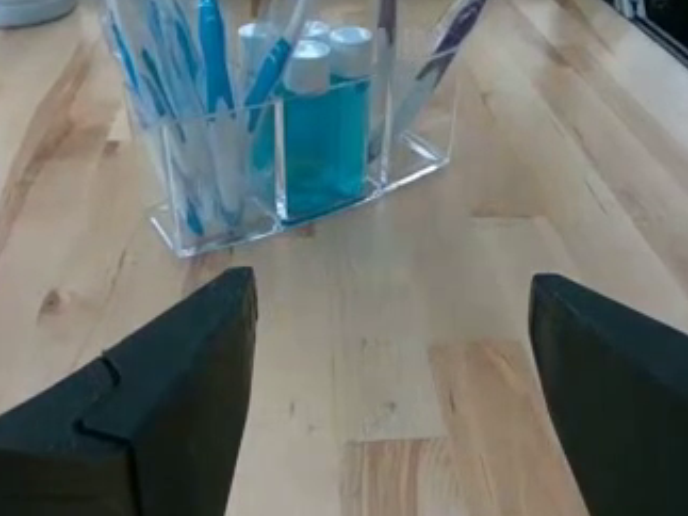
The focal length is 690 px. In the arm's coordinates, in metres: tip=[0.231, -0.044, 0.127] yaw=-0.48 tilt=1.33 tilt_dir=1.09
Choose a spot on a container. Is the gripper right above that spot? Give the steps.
Container: pixel (295, 173)
Going straight down, the gripper lands: below the picture
Gap right in the picture ≈ -0.029 m
Gap up in the picture ≈ 0.233 m
Picture right, in the arm's axes = (cos(yaw), sin(yaw)) = (cos(-0.48), sin(-0.48)) = (0.887, -0.462)
Picture up, in the arm's axes = (-sin(yaw), cos(yaw)) = (0.462, 0.887)
Move = gap right × picture right + gap up × picture up = -0.029 × (0.887, -0.462) + 0.233 × (0.462, 0.887) = (0.082, 0.220) m
Goal = tip + move = (0.231, -0.044) + (0.082, 0.220) = (0.313, 0.176) m
Length of the move = √(0.082² + 0.220²) = 0.235 m
Lined up (within 0.02 m)? 0.235 ≥ 0.02, so no
